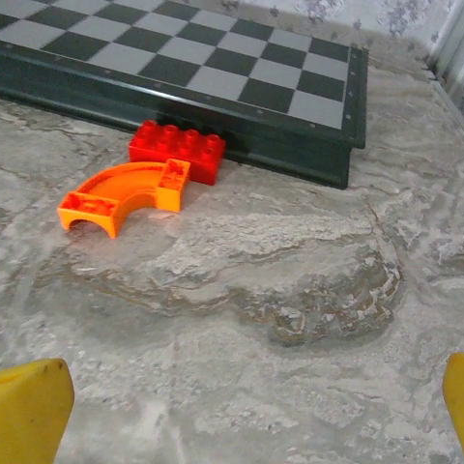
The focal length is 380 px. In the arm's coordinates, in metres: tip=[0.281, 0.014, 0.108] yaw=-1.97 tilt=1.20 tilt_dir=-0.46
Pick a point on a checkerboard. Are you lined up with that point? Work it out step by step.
Checkerboard: at (251, 70)
Going straight down, the gripper lands at: (226, 463)
Offset right in the image ≈ 0.005 m
Offset up in the image ≈ 0.278 m
Image right, in the arm's axes = (cos(yaw), sin(yaw)) = (cos(-1.97), sin(-1.97)) = (-0.389, -0.921)
Image up, in the arm's axes = (-sin(yaw), cos(yaw)) = (0.921, -0.389)
Move = offset right · image right + offset up · image up = 0.005 · (-0.389, -0.921) + 0.278 · (0.921, -0.389) = (0.254, -0.113) m
Goal = tip + move = (0.281, 0.014) + (0.254, -0.113) = (0.535, -0.099) m
Length of the move = √(0.254² + (-0.113)²) = 0.278 m
Lined up (within 0.02 m)? 0.278 ≥ 0.02, so no
